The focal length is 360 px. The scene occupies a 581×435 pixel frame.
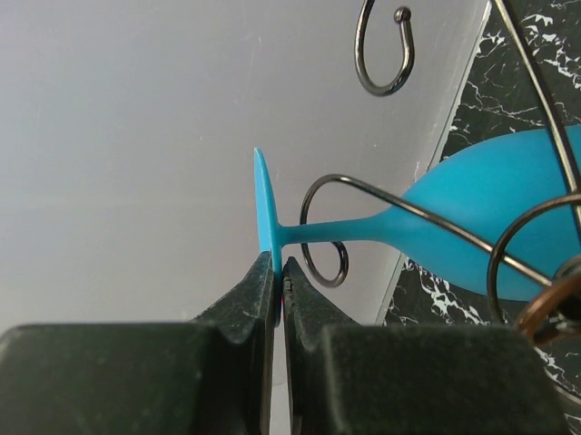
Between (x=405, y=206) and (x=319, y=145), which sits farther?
(x=319, y=145)

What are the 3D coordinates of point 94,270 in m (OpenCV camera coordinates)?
(-0.241, 0.065, 0.451)

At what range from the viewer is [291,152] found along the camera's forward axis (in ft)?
1.559

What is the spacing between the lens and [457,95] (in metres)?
0.489

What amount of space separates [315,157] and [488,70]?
0.244 m

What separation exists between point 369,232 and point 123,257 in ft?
1.284

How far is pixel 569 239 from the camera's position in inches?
5.20

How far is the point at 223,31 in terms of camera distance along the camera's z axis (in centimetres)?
38.4

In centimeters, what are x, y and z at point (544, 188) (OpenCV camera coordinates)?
(10.0, -1.2, 13.5)

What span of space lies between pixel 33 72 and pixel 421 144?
0.493m

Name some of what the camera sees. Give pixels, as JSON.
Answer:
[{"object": "blue wine glass", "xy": [491, 213]}]

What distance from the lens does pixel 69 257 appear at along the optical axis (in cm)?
43.2

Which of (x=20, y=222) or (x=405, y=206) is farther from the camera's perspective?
(x=20, y=222)

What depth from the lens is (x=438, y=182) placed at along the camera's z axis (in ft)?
0.516

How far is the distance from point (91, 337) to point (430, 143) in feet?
1.857

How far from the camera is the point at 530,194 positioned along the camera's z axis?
0.136 metres

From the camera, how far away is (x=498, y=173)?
0.144 metres

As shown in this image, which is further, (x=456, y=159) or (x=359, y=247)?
(x=359, y=247)
